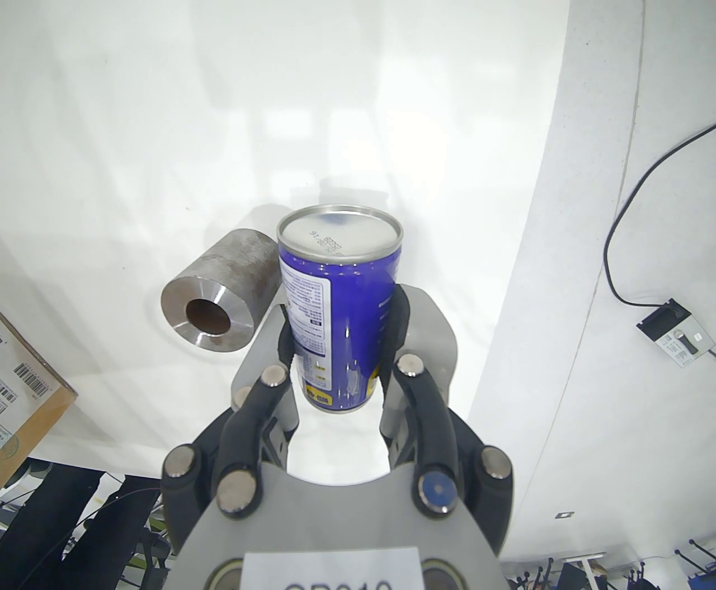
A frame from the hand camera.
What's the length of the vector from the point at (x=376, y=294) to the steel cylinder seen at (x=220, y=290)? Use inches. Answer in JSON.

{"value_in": 2.2}

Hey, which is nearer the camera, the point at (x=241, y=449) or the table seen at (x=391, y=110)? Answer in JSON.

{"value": "point at (x=241, y=449)"}

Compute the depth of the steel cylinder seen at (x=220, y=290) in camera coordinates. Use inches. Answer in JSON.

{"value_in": 3.9}

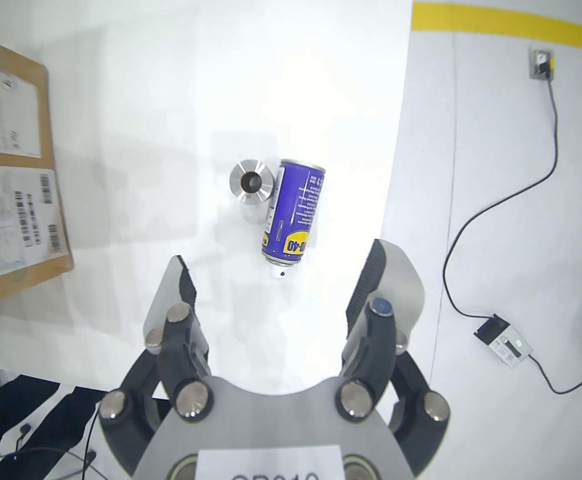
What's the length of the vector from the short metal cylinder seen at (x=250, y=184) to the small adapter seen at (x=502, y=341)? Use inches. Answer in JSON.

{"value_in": 49.7}

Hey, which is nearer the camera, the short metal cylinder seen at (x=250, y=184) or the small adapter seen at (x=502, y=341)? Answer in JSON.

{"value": "short metal cylinder"}

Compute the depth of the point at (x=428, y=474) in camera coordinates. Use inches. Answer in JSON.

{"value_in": 42.1}

